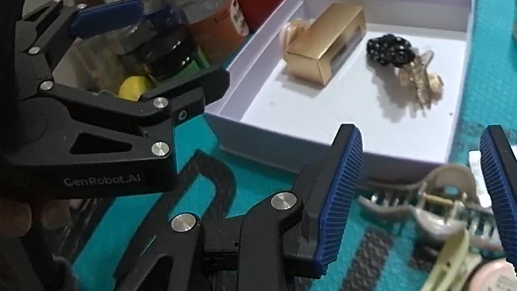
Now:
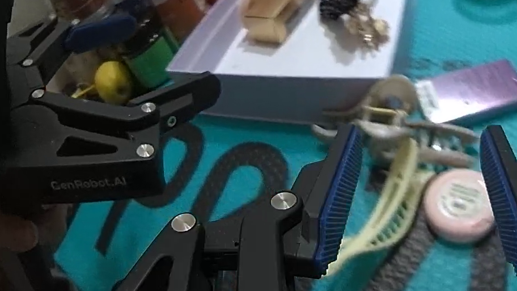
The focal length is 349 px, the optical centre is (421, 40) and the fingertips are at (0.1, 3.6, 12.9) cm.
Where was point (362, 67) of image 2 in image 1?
[411, 127]
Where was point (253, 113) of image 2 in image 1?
[290, 164]
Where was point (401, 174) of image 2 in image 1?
[450, 263]
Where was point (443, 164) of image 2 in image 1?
[490, 249]
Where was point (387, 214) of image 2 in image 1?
out of view
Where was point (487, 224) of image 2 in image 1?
out of view
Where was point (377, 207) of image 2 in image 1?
out of view
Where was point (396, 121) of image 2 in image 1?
[453, 213]
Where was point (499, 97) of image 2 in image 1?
out of view
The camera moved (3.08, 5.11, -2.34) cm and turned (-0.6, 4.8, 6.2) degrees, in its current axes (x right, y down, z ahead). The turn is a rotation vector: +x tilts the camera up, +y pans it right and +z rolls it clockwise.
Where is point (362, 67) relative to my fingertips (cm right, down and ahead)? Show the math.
Same point in image 1: (411, 127)
Lens distortion: small
With the camera's turn undone = (411, 127) rotated by (0.6, -4.8, -6.2) degrees = (391, 126)
Disparity in y = 126 - 67 = 59 px
Pixels from centre = 126 - 40 = 86 px
Depth = (focal length * move down - pixels from centre * move ahead) / disparity = (349 * 5.11 - 86 * (-2.34)) / 59 = (1783.39 - (-201.24)) / 59 = 1984.63 / 59 = 33.6 cm
Right of the camera = (x - centre x) * depth / focal length = (362 - 421) * 33.6 / 349 = -5.7 cm
Down from the camera = (y - centre y) * depth / focal length = (67 - 40) * 33.6 / 349 = 2.6 cm
From the fingertips = (right, down, depth) - fingertips = (-5.7, 2.6, 33.6) - (0.1, 3.6, 12.9) = (-5.8, -1.0, 20.7) cm
Between the fingers? no
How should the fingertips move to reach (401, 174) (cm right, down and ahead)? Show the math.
Same point in image 1: (450, 263)
Lens distortion: too large to triangulate
Depth by eye: about 21.8 cm
Right of the camera: about -1.3 cm
Down from the camera: about 8.8 cm
From the fingertips = (right, down, depth) - fingertips = (-1.3, 8.8, 21.8) - (0.1, 3.6, 12.9) = (-1.4, 5.2, 8.9) cm
Between the fingers? no
